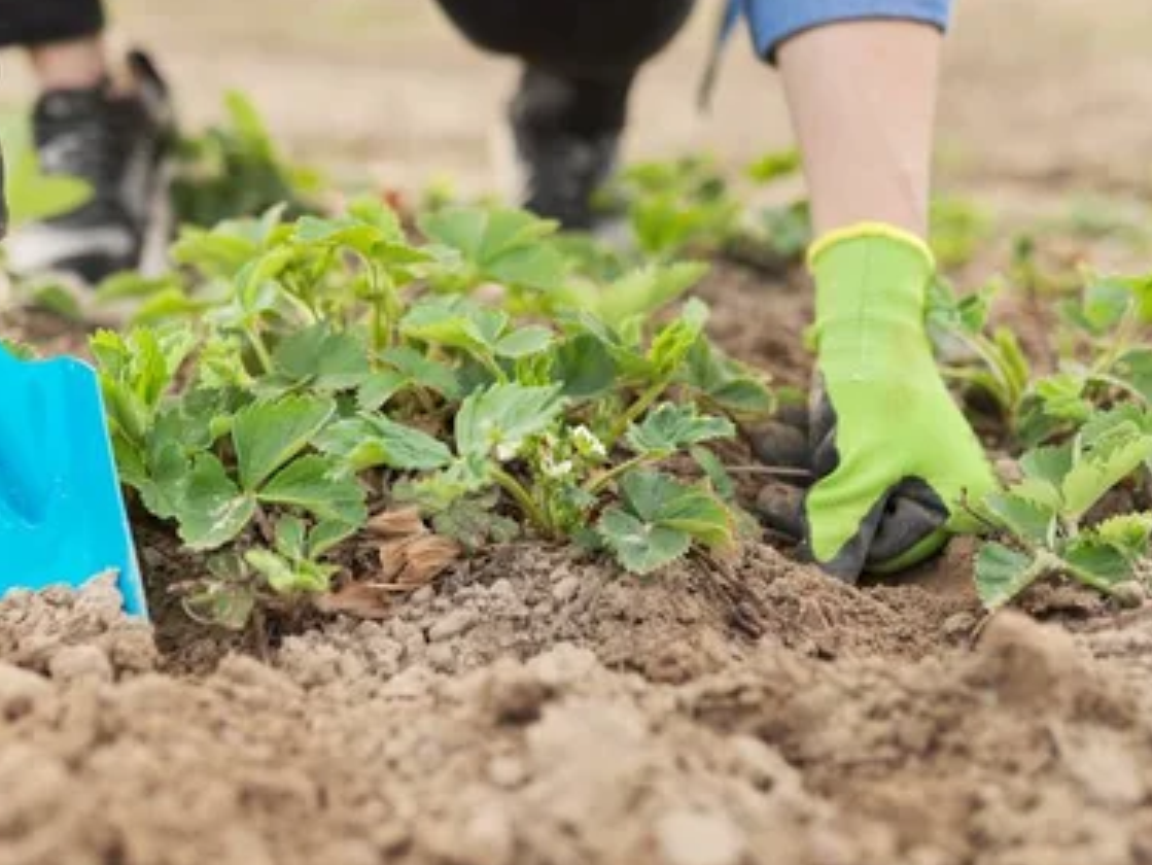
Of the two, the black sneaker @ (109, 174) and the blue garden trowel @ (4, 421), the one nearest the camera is the blue garden trowel.
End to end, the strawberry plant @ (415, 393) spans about 0.271 m.
